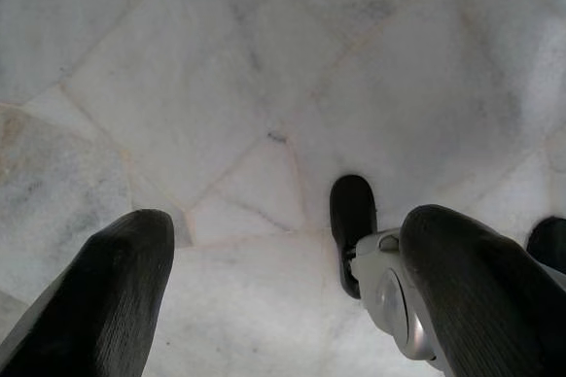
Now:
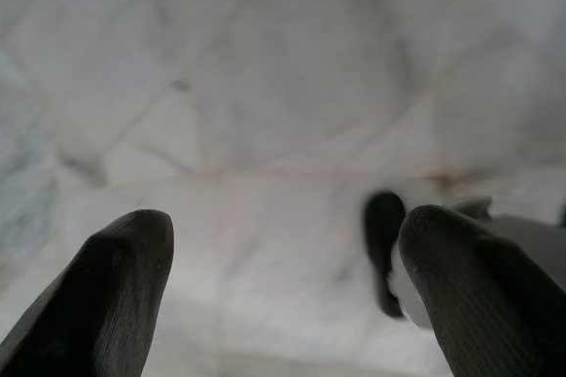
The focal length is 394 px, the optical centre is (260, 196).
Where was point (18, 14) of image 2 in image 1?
[80, 56]
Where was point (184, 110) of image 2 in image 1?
[279, 165]
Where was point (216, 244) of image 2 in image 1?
[321, 305]
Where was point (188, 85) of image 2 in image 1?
[281, 139]
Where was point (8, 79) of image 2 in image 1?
[70, 128]
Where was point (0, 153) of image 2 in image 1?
[63, 209]
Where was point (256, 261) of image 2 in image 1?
[364, 322]
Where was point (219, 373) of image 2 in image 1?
out of view
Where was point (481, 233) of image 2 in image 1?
on the gripper
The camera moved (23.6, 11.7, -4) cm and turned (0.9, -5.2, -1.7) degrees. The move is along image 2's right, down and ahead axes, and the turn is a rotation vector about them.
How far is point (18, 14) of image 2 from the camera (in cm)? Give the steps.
Match in image 1: (80, 56)
Lens distortion: small
Without the rotation = (80, 56) rotated by (-0.9, 5.2, 1.7) degrees = (126, 63)
Disparity in x = 126 - 18 = 108 px
Pixels from centre = 126 - 260 = -134 px
Depth = (focal length × move right - pixels from centre × move ahead) / disparity = (394 × 23.6 - (-134) × (-4)) / 108 = (9298.4 - 536) / 108 = 8762.4 / 108 = 81.1 cm
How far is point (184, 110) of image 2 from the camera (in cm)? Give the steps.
Match in image 1: (279, 165)
Lens distortion: small
Without the rotation = (279, 165) rotated by (-0.9, 5.2, 1.7) degrees = (316, 172)
Disparity in x = 316 - 184 = 132 px
Pixels from centre = 316 - 260 = 56 px
Depth = (focal length × move right - pixels from centre × move ahead) / disparity = (394 × 23.6 - 56 × (-4)) / 132 = (9298.4 - (-224)) / 132 = 9522.4 / 132 = 72.1 cm
